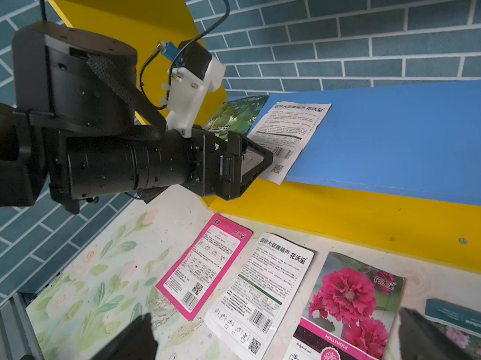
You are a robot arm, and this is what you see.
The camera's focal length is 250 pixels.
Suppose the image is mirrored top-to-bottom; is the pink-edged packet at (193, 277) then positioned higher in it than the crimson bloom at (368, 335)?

no

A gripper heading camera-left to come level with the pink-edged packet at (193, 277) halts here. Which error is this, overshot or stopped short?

stopped short

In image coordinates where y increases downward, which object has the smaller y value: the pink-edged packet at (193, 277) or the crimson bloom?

the pink-edged packet

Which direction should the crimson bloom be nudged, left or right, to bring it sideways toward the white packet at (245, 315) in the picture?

left

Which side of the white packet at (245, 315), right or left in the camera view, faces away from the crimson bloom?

left

